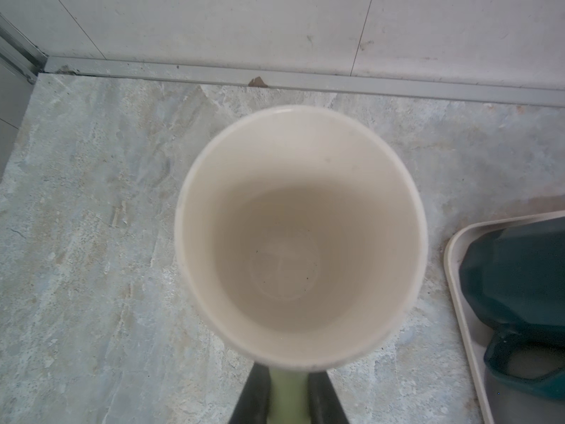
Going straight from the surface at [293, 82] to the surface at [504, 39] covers 21 centimetres.
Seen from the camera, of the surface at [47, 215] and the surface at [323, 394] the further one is the surface at [47, 215].
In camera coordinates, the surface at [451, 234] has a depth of 22 centimetres.
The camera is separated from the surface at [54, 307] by 22 centimetres.
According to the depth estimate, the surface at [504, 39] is 23 centimetres from the camera.
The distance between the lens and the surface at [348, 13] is 23 centimetres.
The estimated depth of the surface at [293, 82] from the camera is 27 centimetres.
